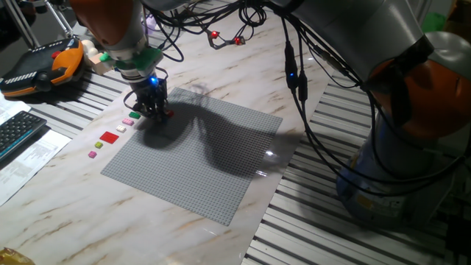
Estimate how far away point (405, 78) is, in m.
0.47
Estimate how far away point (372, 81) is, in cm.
50.8
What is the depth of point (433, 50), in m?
0.46
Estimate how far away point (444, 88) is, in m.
0.46
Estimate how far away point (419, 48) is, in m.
0.46
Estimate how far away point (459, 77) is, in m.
0.46
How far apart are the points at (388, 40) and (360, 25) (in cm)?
4.4
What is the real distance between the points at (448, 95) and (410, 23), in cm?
11.1
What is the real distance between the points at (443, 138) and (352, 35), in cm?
19.6
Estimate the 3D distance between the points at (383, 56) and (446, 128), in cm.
13.4
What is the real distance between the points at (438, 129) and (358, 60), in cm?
15.0
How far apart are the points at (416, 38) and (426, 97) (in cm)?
8.2
